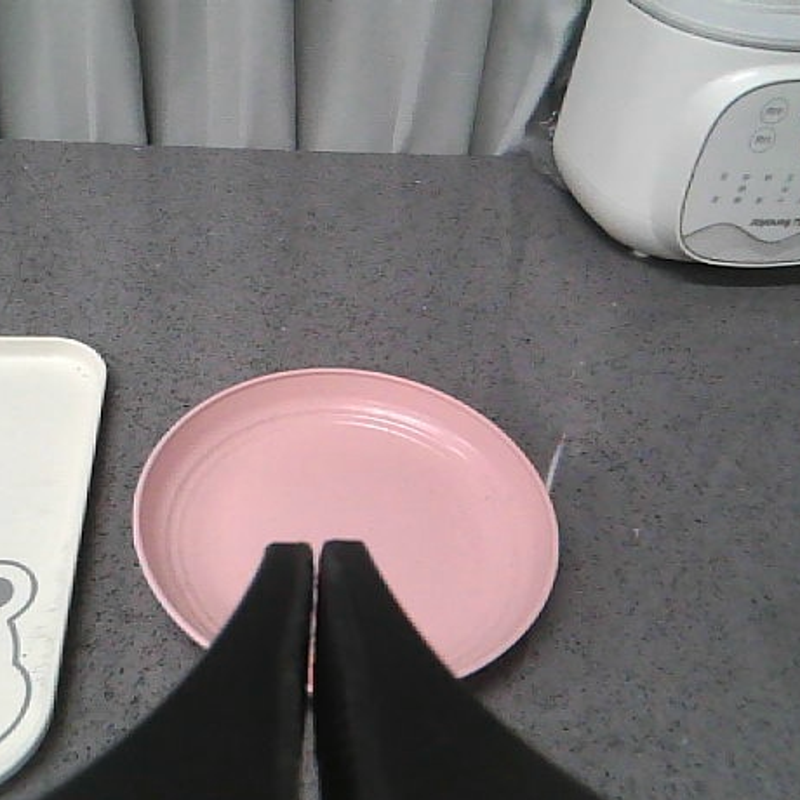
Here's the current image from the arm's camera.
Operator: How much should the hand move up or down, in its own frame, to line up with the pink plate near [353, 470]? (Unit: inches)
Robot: 5 down
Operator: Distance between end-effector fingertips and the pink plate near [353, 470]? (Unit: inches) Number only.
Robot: 13
